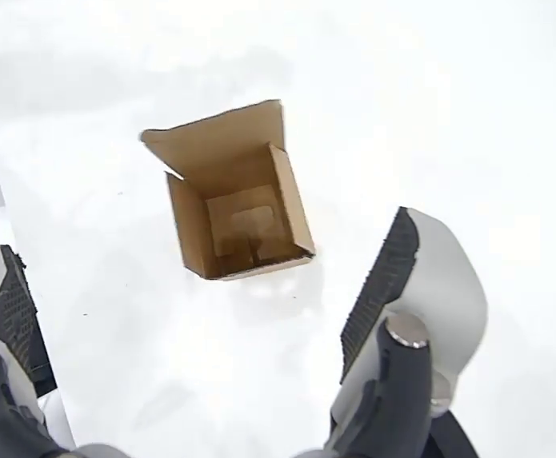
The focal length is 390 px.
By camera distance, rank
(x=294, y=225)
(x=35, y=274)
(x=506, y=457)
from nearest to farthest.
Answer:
1. (x=294, y=225)
2. (x=506, y=457)
3. (x=35, y=274)

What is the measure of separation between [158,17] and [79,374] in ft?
1.253

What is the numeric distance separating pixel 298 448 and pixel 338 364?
0.079 m

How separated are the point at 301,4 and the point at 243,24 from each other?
6.1cm

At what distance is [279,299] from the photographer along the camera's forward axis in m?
0.350

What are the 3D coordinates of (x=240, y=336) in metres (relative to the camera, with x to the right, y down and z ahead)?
(-0.037, 0.099, 0.347)

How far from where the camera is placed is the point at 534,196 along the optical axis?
1.136ft

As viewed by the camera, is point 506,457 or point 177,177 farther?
point 506,457

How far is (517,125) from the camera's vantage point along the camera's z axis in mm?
356

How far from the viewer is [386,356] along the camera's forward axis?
0.078 meters

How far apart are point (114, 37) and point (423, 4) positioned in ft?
1.042

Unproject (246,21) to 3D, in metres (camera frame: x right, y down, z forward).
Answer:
(-0.035, -0.212, 0.392)

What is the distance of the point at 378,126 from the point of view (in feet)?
1.202

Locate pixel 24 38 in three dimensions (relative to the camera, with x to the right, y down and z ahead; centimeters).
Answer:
(-29.6, -22.3, 40.4)

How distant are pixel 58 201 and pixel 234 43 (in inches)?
9.74

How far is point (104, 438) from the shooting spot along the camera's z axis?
341mm

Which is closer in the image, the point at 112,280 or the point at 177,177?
the point at 177,177

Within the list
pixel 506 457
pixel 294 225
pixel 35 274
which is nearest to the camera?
pixel 294 225

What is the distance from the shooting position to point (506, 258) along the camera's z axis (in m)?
0.341

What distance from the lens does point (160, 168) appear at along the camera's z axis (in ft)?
1.231

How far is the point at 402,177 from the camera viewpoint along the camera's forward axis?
358mm

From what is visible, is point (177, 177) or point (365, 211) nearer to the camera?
point (177, 177)

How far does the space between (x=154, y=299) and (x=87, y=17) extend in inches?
12.89
